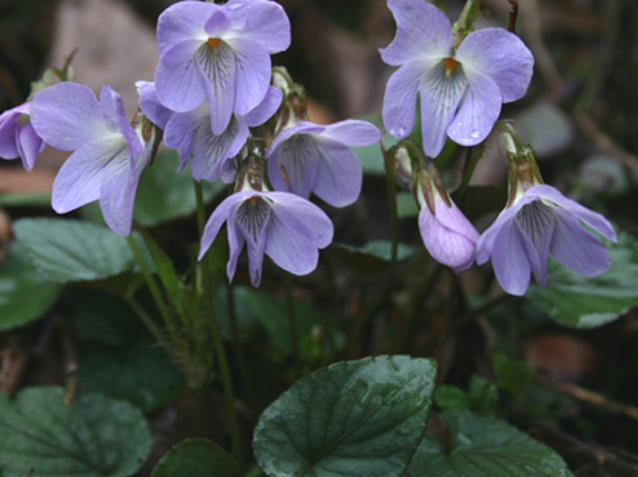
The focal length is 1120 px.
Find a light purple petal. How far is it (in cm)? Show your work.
Position in the image: (439, 103)
Edges: (430, 156), (444, 62)
Span in the image = √((444 - 430)² + (156 - 62)²) = 95 px
Physical span ≈ 1.4 cm
Depth = focal length · physical span / span in the image = 1120 · 1.4 / 95 = 16.5 cm
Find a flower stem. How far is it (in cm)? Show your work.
Position in the image: (219, 337)
Edges: (194, 180), (241, 463)
Span in the image = √((241 - 194)² + (463 - 180)²) = 287 px
Physical span ≈ 4.3 cm
Depth = focal length · physical span / span in the image = 1120 · 4.3 / 287 = 16.8 cm
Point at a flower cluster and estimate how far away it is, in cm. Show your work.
Position in the image: (302, 153)
Edges: (6, 111), (607, 222)
Span in the image = √((607 - 6)² + (222 - 111)²) = 611 px
Physical span ≈ 8.5 cm
Depth = focal length · physical span / span in the image = 1120 · 8.5 / 611 = 15.6 cm
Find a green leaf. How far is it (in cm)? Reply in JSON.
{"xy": [67, 451], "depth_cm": 17.3}
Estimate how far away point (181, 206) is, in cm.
20.9
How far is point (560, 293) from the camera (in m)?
0.184
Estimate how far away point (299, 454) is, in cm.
15.2
